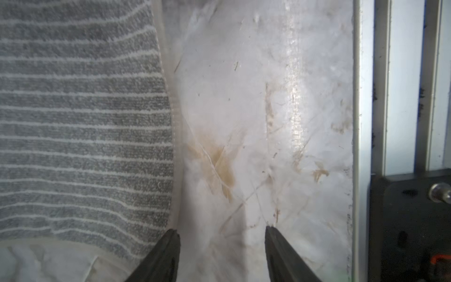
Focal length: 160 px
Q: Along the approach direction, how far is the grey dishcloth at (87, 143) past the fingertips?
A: 0.056 metres.
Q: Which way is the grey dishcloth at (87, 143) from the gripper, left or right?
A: Left.
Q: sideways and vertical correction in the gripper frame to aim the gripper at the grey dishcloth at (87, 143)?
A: Left 0.114 metres, up 0.029 metres.
